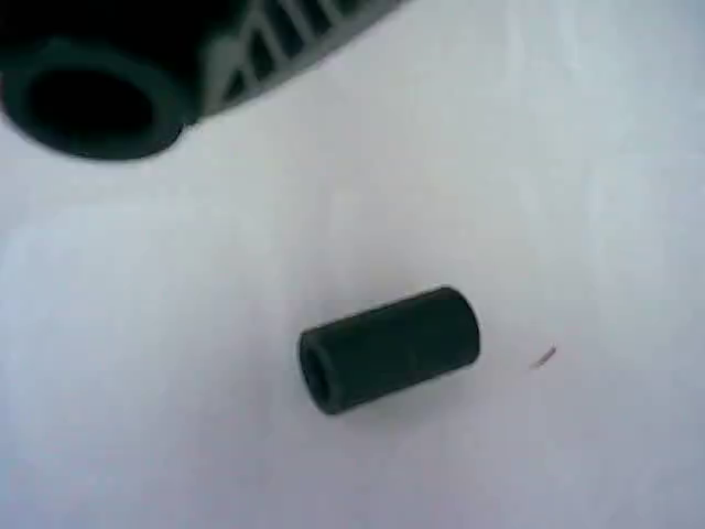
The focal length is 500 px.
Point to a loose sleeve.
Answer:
(388,347)

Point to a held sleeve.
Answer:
(94, 101)

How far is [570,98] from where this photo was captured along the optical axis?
8.30 inches

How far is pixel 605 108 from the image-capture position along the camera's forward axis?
0.21 meters
